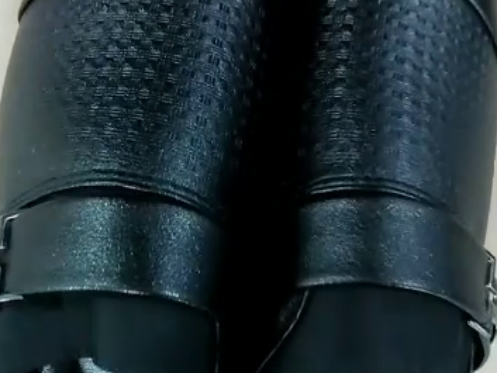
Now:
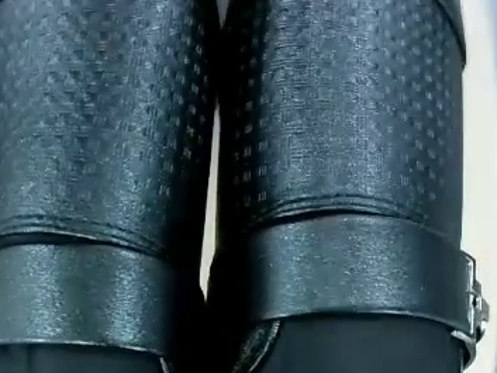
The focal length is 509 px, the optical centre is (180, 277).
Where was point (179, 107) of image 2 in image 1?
moved
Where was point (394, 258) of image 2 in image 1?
moved
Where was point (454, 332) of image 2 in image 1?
on the gripper
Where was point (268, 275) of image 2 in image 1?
moved
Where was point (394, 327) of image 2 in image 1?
moved
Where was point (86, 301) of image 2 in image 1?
moved
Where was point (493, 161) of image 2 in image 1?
out of view
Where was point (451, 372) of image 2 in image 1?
on the gripper
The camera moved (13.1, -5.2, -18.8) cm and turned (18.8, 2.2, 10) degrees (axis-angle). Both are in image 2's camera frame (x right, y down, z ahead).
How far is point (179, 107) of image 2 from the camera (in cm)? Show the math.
In image 1: it moved, so can't triangulate
Estimated depth ≈ 11.7 cm
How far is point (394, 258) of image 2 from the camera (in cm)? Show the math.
In image 1: it moved, so can't triangulate
Estimated depth ≈ 9.8 cm
